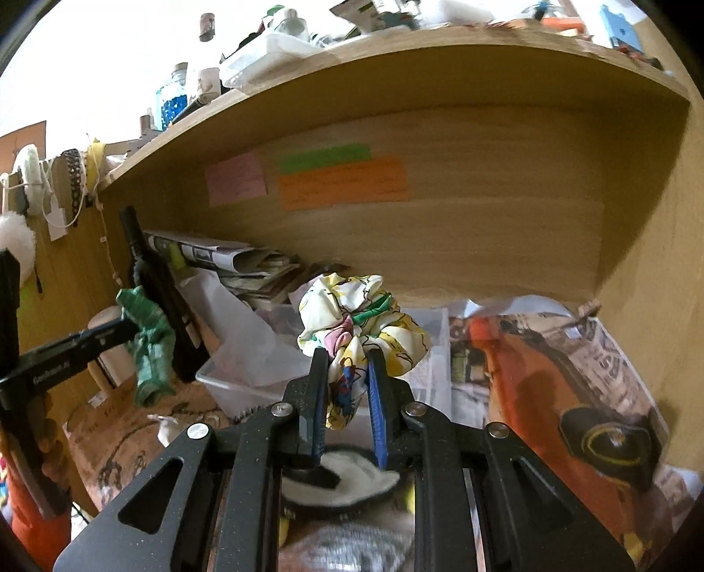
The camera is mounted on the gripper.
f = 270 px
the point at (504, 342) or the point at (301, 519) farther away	The point at (504, 342)
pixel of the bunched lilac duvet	Bunched lilac duvet not visible
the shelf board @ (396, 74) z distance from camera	16.3 cm
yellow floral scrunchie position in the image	(364, 317)
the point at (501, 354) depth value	32.1 cm
